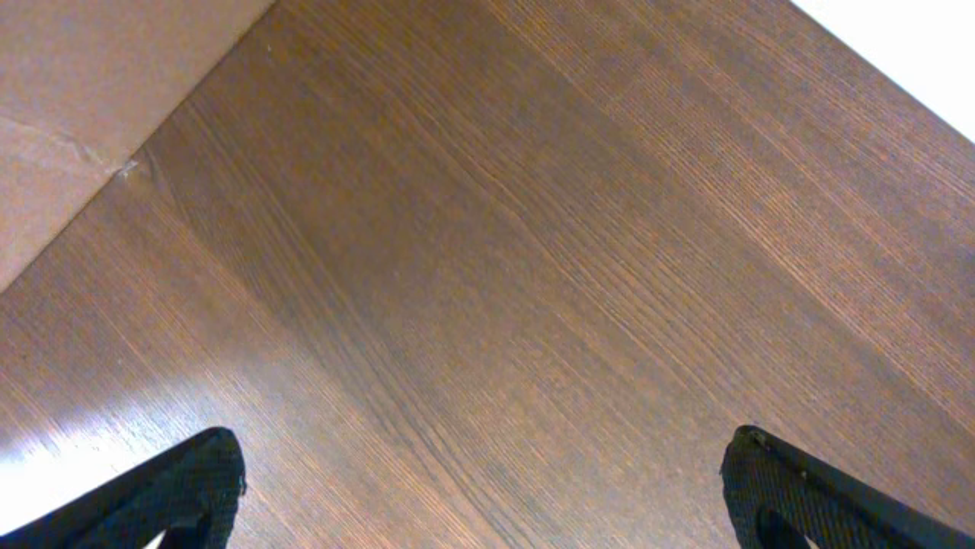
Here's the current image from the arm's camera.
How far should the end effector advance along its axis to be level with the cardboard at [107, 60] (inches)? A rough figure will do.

11 in along the approach axis.

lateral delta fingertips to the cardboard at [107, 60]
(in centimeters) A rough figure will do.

26 cm to the left, approximately.

